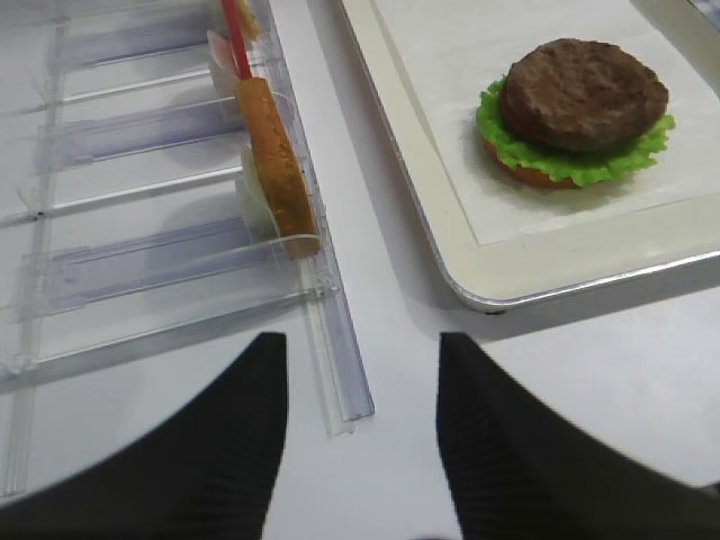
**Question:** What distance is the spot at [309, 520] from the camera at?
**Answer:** 255 millimeters.

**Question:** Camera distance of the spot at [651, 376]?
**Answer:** 284 millimeters.

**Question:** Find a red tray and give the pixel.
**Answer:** I don't see a red tray.

